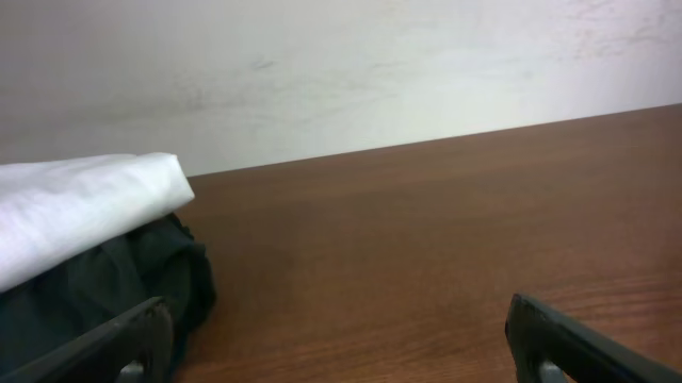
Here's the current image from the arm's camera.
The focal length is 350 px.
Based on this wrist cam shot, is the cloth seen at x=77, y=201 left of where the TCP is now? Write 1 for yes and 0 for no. 1
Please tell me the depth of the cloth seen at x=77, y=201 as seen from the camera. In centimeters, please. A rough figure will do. 22 centimeters
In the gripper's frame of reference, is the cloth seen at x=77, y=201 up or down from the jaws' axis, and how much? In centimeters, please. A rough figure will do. down: 3 centimeters
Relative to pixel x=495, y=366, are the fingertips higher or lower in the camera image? higher
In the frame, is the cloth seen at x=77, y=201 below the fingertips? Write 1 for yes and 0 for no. 0
